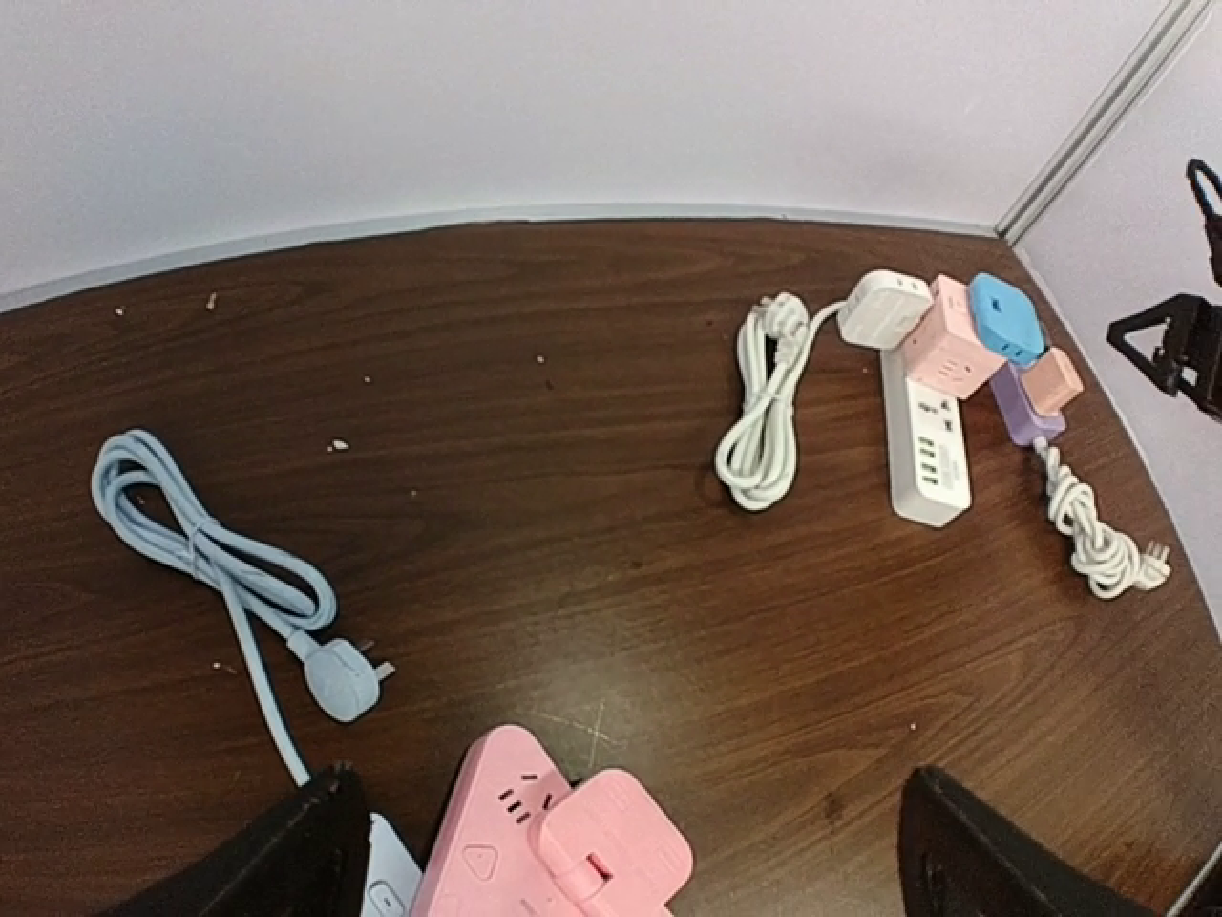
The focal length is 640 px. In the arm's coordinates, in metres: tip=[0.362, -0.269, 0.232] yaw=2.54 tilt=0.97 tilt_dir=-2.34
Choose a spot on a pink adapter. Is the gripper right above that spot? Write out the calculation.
Pink adapter: at (527, 845)
Going straight down, the gripper lands at: (530, 810)
Gap right in the picture ≈ -0.001 m
Gap up in the picture ≈ -0.016 m
Picture right, in the arm's axes = (cos(yaw), sin(yaw)) = (cos(2.54), sin(2.54)) = (-0.824, 0.566)
Picture up, in the arm's axes = (-sin(yaw), cos(yaw)) = (-0.566, -0.824)
Move = gap right * picture right + gap up * picture up = -0.001 * (-0.824, 0.566) + (-0.016) * (-0.566, -0.824) = (0.010, 0.013) m
Target = tip + move = (0.362, -0.269) + (0.010, 0.013) = (0.372, -0.256) m
Distance to move = sqrt(0.010^2 + 0.013^2) = 0.016 m
Lined up (within 0.02 m)? 0.016 < 0.02, so yes
